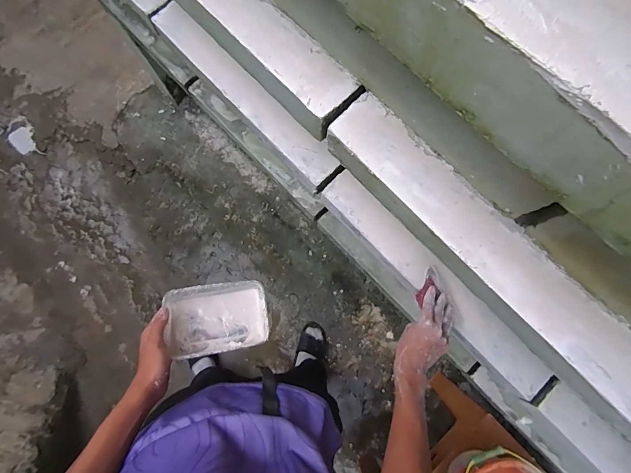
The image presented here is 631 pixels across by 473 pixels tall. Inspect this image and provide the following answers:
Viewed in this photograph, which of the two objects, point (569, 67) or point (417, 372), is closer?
point (569, 67)

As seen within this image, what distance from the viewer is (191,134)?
1606mm

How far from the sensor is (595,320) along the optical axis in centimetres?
43.5

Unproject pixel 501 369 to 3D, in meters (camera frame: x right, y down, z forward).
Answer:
(0.377, 0.271, 0.692)

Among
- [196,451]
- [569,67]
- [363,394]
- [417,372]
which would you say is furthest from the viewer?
[363,394]

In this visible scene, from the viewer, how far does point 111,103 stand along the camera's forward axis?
1.67m

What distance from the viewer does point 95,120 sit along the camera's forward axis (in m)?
1.66

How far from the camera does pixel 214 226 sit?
1.55 metres

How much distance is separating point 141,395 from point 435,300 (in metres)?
0.50

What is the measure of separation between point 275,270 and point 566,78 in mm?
1383

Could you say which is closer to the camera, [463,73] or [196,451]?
[463,73]

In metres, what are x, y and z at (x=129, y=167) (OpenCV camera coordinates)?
(-0.882, -0.328, 1.616)

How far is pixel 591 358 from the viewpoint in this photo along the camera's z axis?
42.5 centimetres

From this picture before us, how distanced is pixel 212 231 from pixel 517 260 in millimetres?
1317

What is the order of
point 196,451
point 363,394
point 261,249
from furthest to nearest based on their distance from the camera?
point 261,249, point 363,394, point 196,451

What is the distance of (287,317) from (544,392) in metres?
0.99

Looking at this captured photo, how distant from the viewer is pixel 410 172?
18.56 inches

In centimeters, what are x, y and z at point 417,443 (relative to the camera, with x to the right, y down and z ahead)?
(14.6, 29.7, 48.9)

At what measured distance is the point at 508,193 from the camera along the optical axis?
16.80 inches

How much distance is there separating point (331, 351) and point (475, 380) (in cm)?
61.7

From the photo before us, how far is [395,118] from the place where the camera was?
1.587 ft

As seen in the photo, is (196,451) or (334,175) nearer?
(196,451)

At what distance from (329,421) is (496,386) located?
0.63m
